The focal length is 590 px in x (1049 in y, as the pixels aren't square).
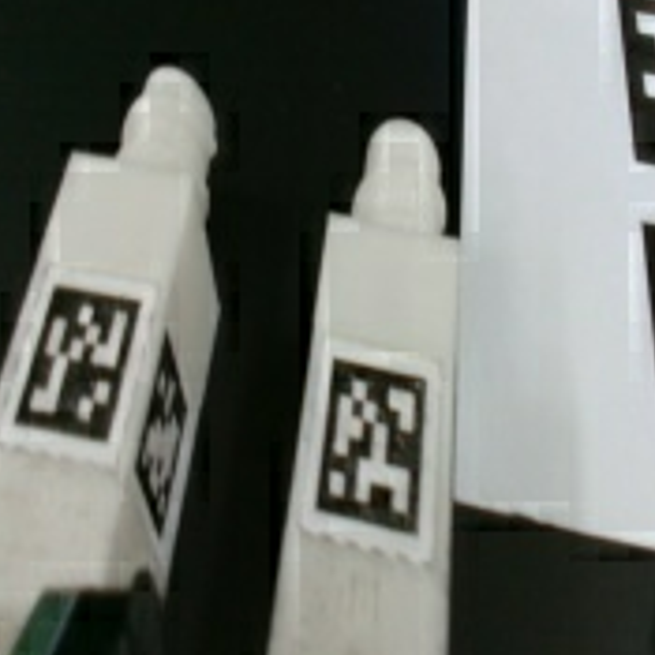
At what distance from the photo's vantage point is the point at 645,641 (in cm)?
13.1

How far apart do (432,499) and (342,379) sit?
0.024 m

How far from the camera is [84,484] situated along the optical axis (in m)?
0.119

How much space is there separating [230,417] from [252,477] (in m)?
0.012

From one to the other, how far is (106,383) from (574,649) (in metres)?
0.107

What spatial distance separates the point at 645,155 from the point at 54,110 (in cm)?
19.2

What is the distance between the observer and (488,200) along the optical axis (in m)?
0.178

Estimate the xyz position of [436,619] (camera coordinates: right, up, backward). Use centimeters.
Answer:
(1.9, -2.9, -10.5)

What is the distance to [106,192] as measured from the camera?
14.7 centimetres

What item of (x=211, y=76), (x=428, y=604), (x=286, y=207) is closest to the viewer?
(x=428, y=604)

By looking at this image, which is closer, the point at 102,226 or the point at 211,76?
the point at 102,226

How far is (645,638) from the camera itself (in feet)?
0.431

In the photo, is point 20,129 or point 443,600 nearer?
point 443,600

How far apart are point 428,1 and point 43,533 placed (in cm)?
15.9

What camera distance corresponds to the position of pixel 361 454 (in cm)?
11.7

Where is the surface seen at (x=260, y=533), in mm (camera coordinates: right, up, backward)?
(-16, -28, -147)

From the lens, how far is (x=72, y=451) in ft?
0.398

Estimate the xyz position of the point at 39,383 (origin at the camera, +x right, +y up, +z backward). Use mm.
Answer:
(-59, -7, -127)

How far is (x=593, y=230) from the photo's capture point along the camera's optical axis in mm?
171

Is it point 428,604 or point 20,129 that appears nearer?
point 428,604

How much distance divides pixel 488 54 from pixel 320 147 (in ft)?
0.204

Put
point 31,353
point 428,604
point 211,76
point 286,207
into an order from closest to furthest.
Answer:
point 428,604 → point 31,353 → point 286,207 → point 211,76

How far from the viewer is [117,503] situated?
117 mm
